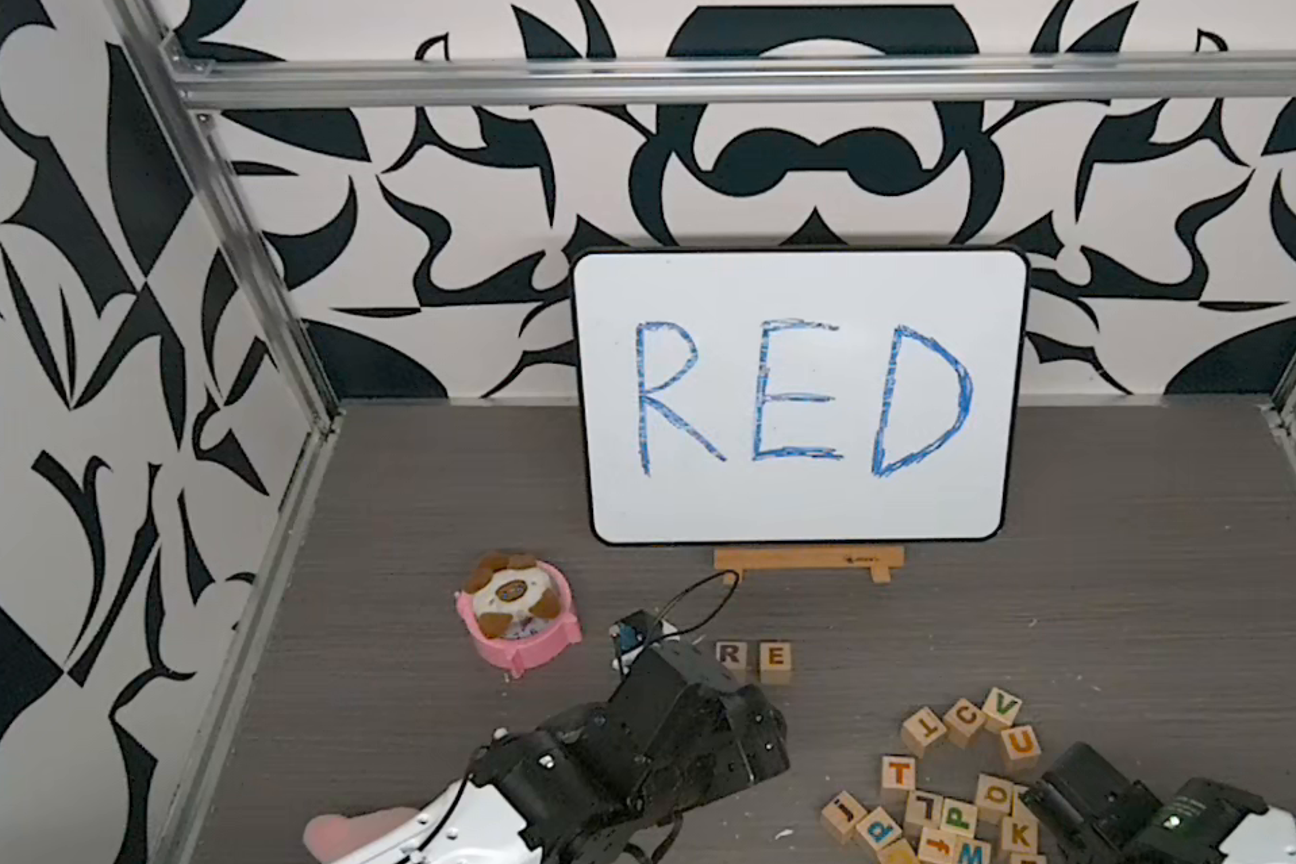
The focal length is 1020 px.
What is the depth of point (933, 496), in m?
1.013
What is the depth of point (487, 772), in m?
0.569
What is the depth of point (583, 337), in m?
0.944
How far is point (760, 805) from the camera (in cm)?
91.2
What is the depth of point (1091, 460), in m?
1.245
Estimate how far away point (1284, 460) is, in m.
1.228
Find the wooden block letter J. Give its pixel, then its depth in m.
(846, 811), 0.886 m
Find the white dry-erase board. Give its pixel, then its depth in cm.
(726, 394), 97.1 cm
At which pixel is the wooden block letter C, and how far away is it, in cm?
(965, 720), 93.8 cm
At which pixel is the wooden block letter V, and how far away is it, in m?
(1000, 710), 0.948 m
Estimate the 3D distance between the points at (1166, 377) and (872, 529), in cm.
48.6
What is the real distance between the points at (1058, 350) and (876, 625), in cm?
41.5
